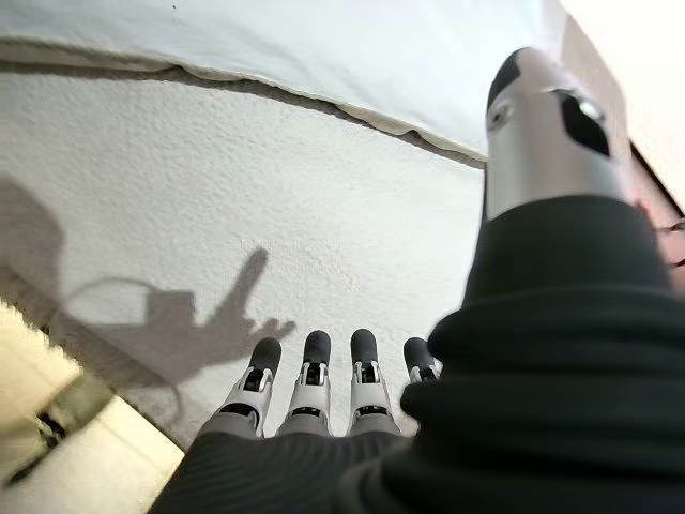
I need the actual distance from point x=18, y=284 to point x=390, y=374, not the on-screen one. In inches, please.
It comes to 12.4 in.
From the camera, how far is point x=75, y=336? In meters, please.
About 0.275 m from the camera.
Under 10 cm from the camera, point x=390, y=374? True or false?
False.
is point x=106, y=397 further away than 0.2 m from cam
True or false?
True.
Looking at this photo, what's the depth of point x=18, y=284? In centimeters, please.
About 26.9 cm from the camera.
